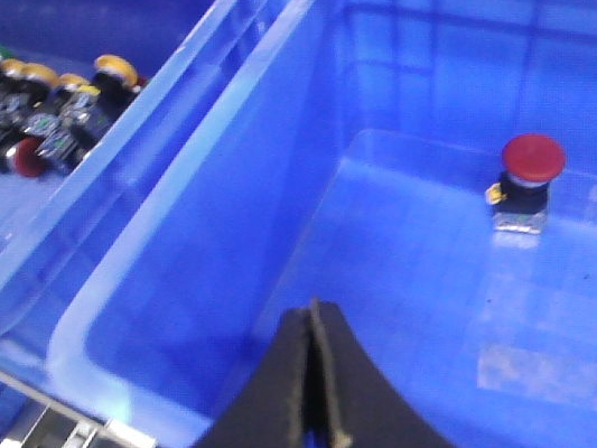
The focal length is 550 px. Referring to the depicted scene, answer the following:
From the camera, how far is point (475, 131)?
1.389 feet

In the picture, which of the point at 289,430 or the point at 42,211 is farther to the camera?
the point at 42,211

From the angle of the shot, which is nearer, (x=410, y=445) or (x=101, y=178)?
(x=410, y=445)

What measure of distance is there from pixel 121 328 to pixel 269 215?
13.5cm

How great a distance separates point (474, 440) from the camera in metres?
0.33

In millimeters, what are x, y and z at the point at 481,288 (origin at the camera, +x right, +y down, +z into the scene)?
(126, 44, 380)

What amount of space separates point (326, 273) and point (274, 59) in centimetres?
16.4

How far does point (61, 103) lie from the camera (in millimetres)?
520

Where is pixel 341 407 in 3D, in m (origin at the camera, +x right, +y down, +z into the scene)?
(0.006, 0.025, 0.078)

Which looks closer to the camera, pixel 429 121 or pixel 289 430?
pixel 289 430

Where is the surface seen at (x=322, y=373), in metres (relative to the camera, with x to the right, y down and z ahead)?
(0.004, 0.024, 0.090)

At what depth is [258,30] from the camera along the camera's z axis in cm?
39.3

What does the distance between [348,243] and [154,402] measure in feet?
0.76

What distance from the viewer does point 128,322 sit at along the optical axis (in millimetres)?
259

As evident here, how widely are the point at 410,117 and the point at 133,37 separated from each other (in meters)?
0.28

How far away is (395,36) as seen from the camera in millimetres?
382

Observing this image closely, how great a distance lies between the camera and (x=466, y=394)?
346mm

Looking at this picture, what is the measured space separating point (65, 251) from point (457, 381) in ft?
0.80

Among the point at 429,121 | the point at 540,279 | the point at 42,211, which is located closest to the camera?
the point at 42,211

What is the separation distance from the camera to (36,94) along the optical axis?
1.780 ft

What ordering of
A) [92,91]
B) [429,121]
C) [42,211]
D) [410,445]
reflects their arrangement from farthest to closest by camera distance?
[92,91], [429,121], [42,211], [410,445]

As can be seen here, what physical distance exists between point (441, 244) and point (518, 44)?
147mm

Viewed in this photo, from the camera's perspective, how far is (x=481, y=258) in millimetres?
392
